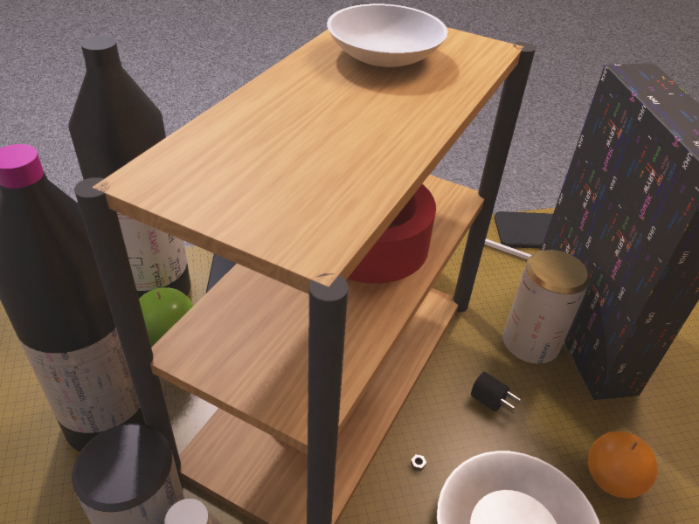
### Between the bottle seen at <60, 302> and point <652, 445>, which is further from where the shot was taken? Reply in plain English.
I think point <652, 445>.

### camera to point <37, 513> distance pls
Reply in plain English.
It's 55.7 centimetres away.

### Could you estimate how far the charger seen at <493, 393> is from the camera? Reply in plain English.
Its depth is about 64.5 centimetres.

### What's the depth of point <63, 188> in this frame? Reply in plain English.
Close to 233.1 centimetres.

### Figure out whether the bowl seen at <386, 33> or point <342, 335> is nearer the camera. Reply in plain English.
Point <342, 335> is nearer the lens.

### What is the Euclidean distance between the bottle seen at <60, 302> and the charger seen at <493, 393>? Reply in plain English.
Close to 41.9 centimetres.

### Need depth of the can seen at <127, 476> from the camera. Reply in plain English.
Approximately 47.1 centimetres.

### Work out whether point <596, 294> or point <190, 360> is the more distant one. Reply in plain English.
Point <596, 294> is the farther one.

